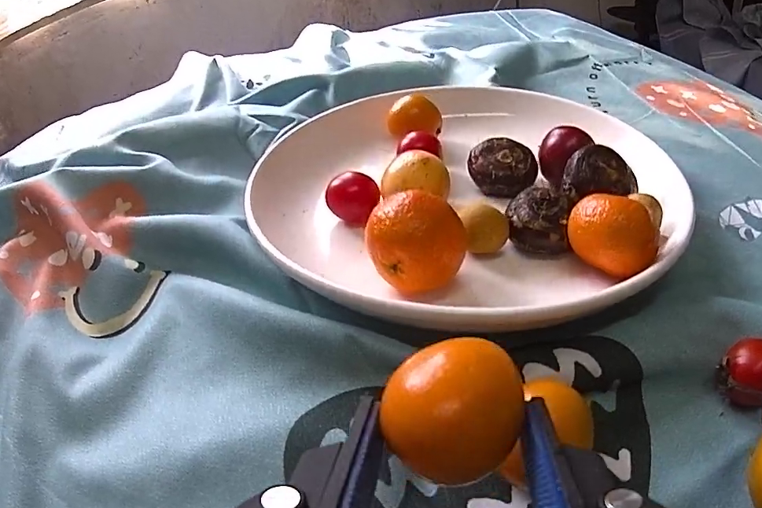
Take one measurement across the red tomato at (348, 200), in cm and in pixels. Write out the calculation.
Real span ~ 2.7 cm
Edges: (339, 217), (364, 174)
Span in pixels = sqrt((364 - 339)**2 + (217 - 174)**2) = 50 px
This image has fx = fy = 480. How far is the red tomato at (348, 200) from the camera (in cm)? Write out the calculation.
Distance = focal length * real span / span in pixels = 480 * 2.7 / 50 = 25.9 cm
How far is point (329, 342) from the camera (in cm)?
19.1
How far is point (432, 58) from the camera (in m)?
0.431
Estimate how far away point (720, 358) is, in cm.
18.8
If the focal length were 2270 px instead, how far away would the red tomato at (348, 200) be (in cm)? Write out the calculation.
Distance = focal length * real span / span in pixels = 2270 * 2.7 / 50 = 122.6 cm
